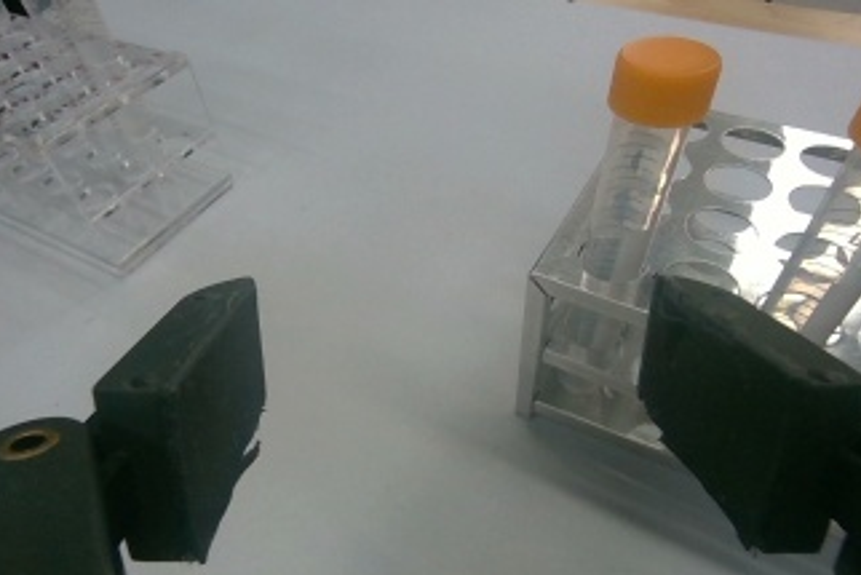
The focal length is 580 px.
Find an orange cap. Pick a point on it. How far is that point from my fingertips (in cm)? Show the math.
Where the fingertips would meet: pixel (457, 354), depth ≈ 11.2 cm
Orange cap: pixel (664, 73), depth ≈ 11.4 cm
Ahead = object depth − fingertip depth = 11.4 − 11.2 = 0.2 cm
Right of the fingertips ≈ 4.1 cm
Down from the fingertips ≈ -5.5 cm
Total distance = √(ahead² + right² + down²) = √(0.2² + 4.1² + (-5.5)²) = 6.9 cm
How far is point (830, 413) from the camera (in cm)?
6.9
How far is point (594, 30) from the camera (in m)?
0.399
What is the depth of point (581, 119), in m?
0.332
